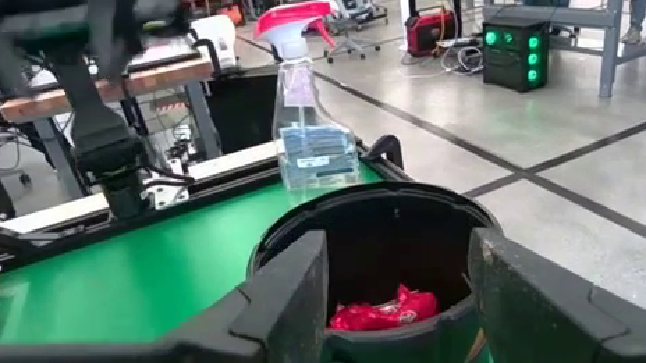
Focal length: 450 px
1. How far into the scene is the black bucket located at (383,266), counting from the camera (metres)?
0.410 metres
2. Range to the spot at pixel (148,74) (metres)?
1.848 metres
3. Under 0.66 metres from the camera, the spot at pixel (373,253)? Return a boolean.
True
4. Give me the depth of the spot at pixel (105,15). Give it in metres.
0.305 metres
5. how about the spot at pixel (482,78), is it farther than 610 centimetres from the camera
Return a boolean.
False
